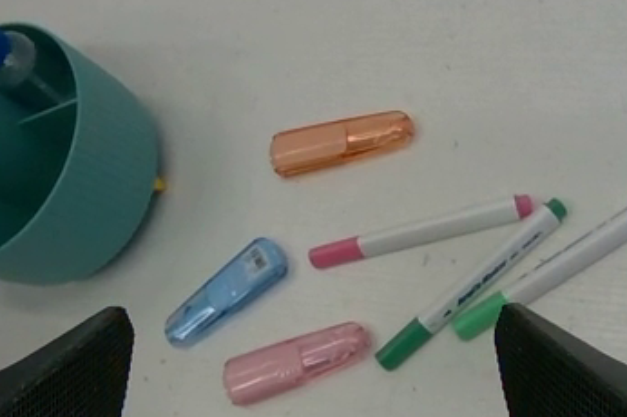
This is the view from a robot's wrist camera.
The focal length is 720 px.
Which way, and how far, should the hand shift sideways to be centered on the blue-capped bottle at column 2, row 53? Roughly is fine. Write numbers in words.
Seventeen centimetres left.
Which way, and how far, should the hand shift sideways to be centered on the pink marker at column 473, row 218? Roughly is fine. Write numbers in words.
Eight centimetres right.
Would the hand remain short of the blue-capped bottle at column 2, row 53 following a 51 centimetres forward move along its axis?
No.
